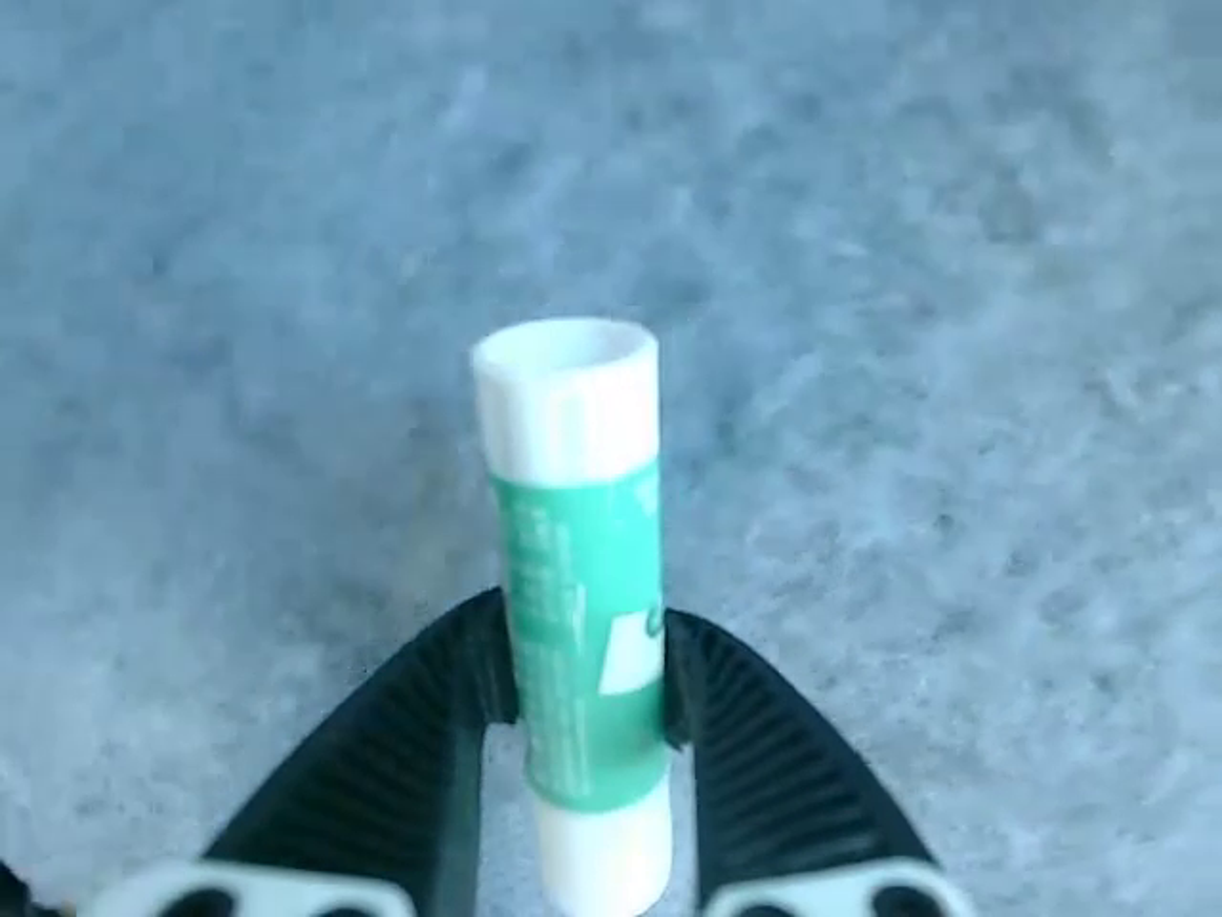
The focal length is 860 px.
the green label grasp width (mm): 19
